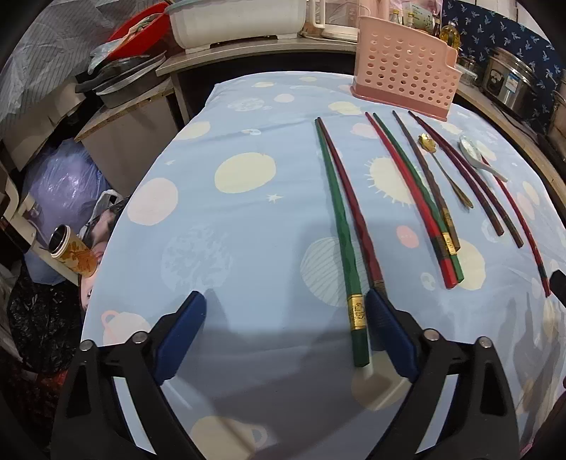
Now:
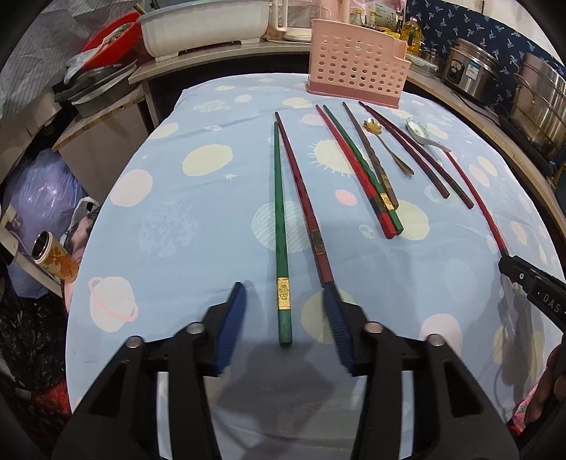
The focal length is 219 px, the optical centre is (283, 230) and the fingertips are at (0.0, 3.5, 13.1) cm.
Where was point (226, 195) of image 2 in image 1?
[270, 224]
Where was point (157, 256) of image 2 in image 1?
[182, 294]
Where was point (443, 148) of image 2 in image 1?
[494, 173]
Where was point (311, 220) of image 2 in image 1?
[374, 269]
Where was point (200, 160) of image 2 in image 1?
[236, 173]
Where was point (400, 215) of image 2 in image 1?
[461, 260]
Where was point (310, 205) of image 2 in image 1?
[372, 248]
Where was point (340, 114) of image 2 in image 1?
[392, 125]
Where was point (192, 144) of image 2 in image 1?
[227, 151]
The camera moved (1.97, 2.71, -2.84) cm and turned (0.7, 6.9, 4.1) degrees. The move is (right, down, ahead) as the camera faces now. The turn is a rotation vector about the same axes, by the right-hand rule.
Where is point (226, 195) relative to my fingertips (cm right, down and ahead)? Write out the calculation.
Same point in image 1: (270, 224)
Lens distortion: small
Without the rotation = (270, 224) rotated by (-0.7, -6.9, -4.1) degrees = (243, 229)
Parallax in y = 229 − 195 = 34 px
Pixels from centre = 229 − 230 = -1 px
Depth = (focal length × move down − pixels from centre × move ahead) / parallax = (219 × 2.71 − (-1) × (-2.84)) / 34 = (593.49 − 2.84) / 34 = 590.65 / 34 = 17.4 cm
Right of the camera ≈ -4.7 cm
Down from the camera ≈ -2.8 cm
Offset = (right, down, depth) − fingertips = (-4.7, -2.8, 17.4) − (0.0, 3.5, 13.1) = (-4.7, -6.3, 4.3) cm
Would closing now pinch that exact spot? no
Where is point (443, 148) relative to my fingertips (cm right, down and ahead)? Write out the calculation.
Same point in image 1: (494, 173)
Lens distortion: too large to triangulate
Depth by eye ≈ 20.4 cm
Right of the camera ≈ 19.9 cm
Down from the camera ≈ -10.1 cm
Offset = (right, down, depth) − fingertips = (19.9, -10.1, 20.4) − (0.0, 3.5, 13.1) = (19.9, -13.6, 7.3) cm
Would closing now pinch that exact spot? no
